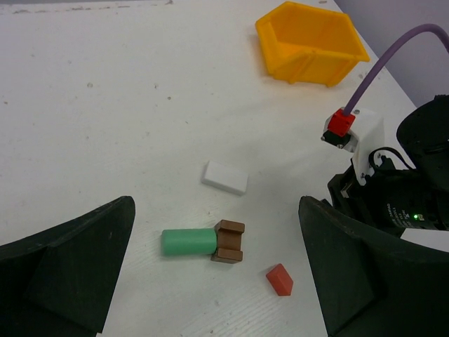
### Which thirds line would the yellow bin at pixel (x=311, y=43) have to cross the centre of the frame to reach: right or left?
A. right
B. left
B

### Is the yellow bin at pixel (x=311, y=43) neither right of the centre nor in the exact middle of the photo?
A. yes
B. no
B

